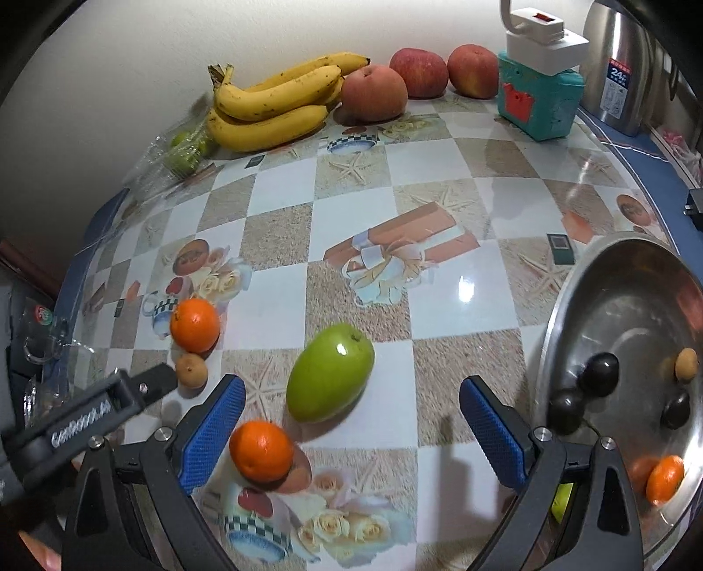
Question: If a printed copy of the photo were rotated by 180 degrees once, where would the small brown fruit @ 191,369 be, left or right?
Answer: right

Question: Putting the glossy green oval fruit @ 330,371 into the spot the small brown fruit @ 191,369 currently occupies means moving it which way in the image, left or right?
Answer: left

